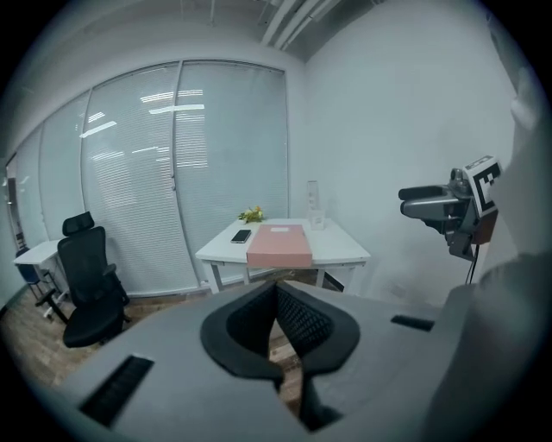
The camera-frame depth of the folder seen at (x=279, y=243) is 0.526 meters.
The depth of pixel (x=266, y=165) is 1.226 meters.
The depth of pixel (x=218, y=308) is 0.062 meters.
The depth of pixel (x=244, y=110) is 1.019 meters.
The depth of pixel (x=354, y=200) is 0.940 meters.
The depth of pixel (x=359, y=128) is 0.775 meters.
